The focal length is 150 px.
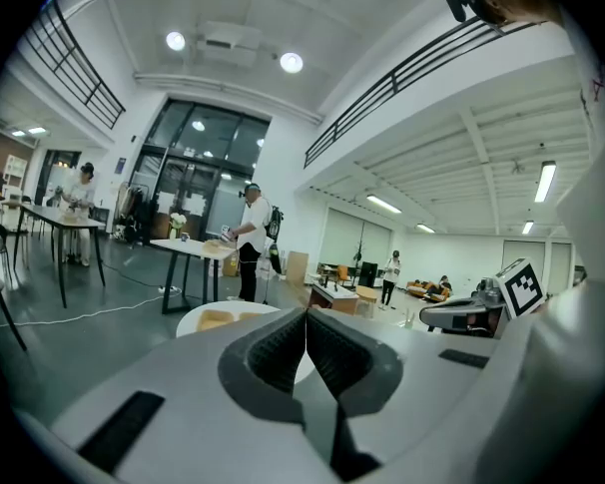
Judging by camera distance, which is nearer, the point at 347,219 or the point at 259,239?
the point at 259,239

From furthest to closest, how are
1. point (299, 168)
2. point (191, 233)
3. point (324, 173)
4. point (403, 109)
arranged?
point (299, 168)
point (191, 233)
point (324, 173)
point (403, 109)

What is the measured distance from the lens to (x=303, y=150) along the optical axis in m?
4.086

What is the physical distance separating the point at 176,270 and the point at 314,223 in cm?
357.7

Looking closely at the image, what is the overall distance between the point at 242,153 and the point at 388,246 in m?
6.267

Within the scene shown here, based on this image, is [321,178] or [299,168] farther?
[299,168]

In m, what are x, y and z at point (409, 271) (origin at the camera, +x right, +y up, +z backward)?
(4.487, -1.298, -5.515)

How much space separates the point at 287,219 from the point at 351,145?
2587 mm

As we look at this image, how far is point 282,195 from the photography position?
3943 mm

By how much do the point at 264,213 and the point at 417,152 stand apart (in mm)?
2367

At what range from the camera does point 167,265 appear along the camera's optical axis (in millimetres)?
2293

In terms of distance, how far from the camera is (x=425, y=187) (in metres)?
2.494

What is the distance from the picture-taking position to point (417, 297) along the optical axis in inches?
189.31

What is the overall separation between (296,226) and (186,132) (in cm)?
422.6

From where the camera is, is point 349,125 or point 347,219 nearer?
point 349,125

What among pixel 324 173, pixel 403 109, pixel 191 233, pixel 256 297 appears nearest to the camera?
pixel 403 109

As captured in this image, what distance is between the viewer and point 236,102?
3087 mm

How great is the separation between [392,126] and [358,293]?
9.695 ft

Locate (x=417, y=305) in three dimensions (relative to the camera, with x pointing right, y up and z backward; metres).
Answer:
(3.577, -2.034, -3.860)

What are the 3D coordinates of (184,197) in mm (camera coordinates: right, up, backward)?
(-3058, 1131, -3220)

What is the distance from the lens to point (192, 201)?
10.878 feet

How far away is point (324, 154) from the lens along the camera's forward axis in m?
2.588

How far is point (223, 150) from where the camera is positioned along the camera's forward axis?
3499 mm
